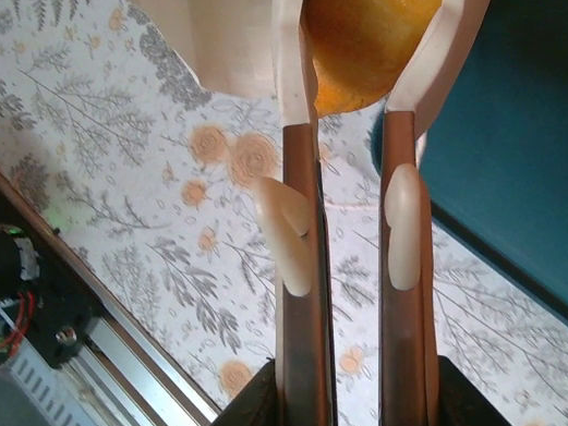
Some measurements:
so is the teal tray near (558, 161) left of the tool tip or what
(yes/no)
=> no
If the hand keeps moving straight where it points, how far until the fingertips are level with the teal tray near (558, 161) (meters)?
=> Still 0.159 meters.
